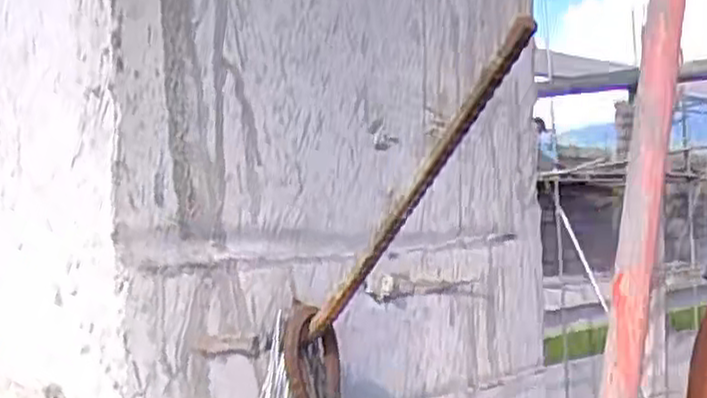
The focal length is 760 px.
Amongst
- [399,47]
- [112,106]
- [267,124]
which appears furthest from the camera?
[399,47]

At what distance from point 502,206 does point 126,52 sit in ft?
1.111

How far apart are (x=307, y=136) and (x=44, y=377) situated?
0.224 meters

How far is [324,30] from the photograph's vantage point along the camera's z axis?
0.489 m

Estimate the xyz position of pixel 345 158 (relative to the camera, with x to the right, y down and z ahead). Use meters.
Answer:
(-0.005, -0.027, 0.509)

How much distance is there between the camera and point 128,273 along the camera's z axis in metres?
0.421

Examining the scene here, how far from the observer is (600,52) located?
5.946 feet

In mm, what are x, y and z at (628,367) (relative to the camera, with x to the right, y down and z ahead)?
(185, 113, 510)

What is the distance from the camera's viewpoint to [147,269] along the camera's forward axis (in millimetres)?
426

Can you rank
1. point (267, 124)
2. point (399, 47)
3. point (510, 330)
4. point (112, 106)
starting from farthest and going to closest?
point (510, 330) > point (399, 47) > point (267, 124) > point (112, 106)

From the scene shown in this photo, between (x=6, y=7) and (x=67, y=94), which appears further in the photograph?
(x=6, y=7)

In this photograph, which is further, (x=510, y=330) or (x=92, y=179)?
(x=510, y=330)

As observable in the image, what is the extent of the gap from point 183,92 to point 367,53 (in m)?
0.139

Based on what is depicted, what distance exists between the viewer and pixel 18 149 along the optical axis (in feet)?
1.637

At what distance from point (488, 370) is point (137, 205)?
32.9 centimetres

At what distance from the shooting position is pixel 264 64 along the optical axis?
0.464 metres

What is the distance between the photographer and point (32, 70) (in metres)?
0.483

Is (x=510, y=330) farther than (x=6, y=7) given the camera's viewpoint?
Yes

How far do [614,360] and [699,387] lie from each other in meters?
0.704

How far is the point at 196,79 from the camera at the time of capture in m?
0.439

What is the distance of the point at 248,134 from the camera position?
1.506ft

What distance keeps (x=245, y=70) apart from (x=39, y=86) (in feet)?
0.439

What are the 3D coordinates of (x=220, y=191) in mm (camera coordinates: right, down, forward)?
(-79, -4, 451)
